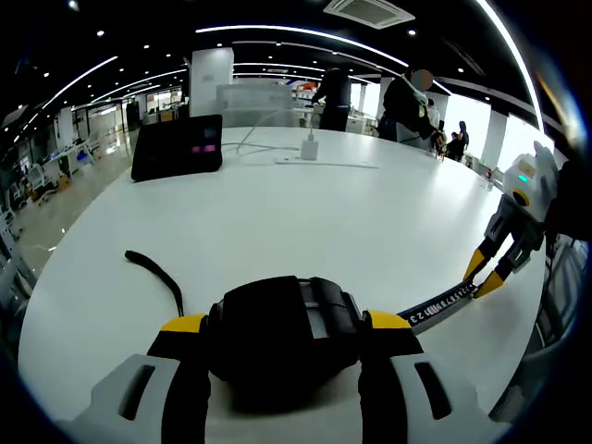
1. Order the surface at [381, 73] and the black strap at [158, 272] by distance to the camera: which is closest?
black strap at [158, 272]
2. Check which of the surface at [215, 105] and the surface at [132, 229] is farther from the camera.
surface at [215, 105]
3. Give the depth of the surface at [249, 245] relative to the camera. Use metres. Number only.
0.232
